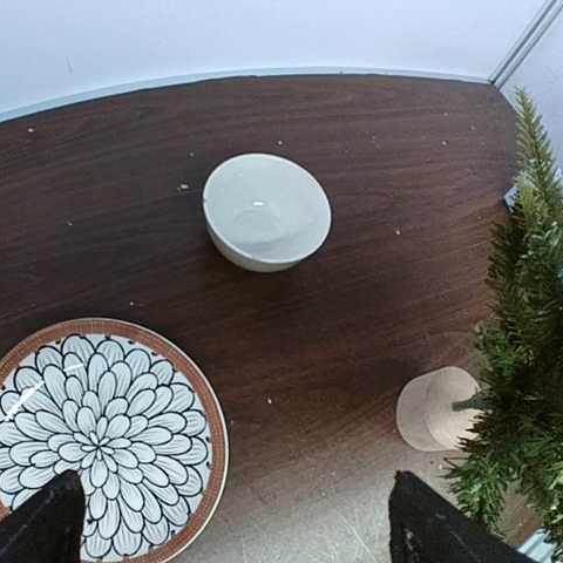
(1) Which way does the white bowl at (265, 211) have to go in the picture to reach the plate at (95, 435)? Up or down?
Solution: down
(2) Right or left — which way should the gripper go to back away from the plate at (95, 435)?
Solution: right
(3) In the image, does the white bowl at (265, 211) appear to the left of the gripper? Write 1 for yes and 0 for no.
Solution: 0
